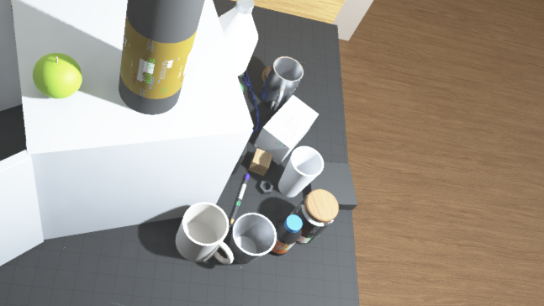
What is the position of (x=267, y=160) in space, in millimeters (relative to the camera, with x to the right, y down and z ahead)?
(-9, 16, 1102)

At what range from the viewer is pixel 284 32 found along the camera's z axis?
4.446ft

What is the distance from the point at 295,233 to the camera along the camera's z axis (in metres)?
0.973

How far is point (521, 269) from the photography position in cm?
229.9

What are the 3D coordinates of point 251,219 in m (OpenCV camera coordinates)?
(-0.038, 0.124, 0.992)

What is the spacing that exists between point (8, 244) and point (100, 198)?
0.513ft

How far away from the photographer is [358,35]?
2.737 m

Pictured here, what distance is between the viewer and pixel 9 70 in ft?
3.077

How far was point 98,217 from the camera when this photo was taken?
910mm

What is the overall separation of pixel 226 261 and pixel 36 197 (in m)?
0.346

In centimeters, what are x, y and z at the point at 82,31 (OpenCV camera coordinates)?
(-28.4, -18.2, 79.7)

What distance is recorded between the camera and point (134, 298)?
92.2 centimetres

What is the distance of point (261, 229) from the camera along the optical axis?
1005 millimetres

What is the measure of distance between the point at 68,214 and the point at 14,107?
0.302 metres

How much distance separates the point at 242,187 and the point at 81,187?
14.38 inches

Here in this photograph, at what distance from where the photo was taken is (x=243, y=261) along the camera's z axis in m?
0.995
